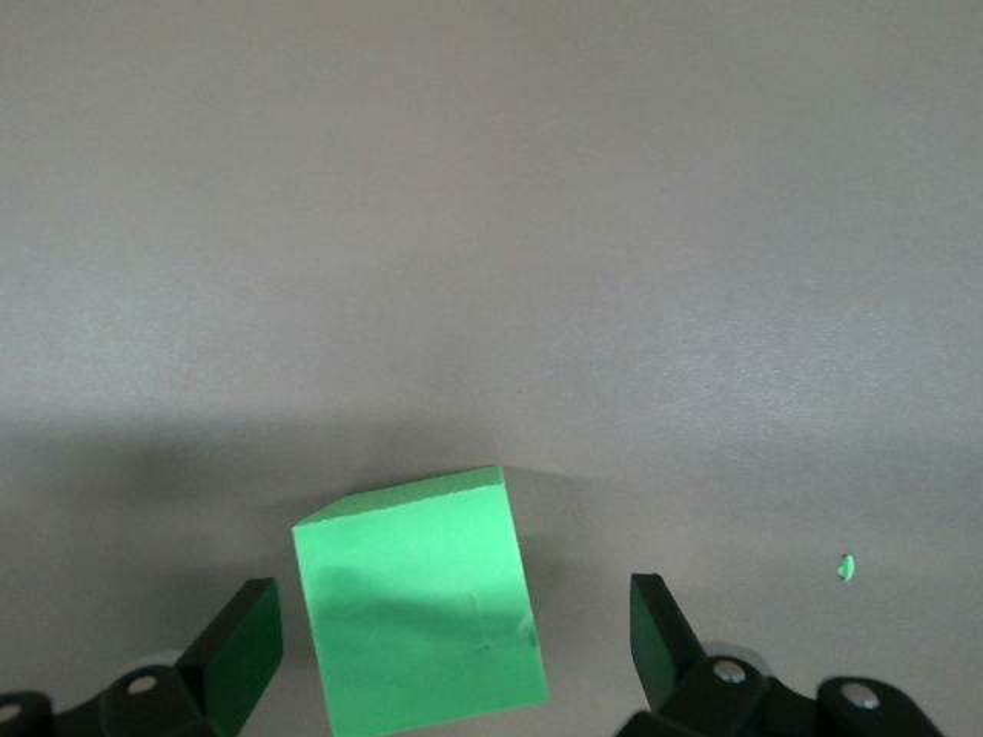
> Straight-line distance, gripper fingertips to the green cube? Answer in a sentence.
The gap is 2cm.
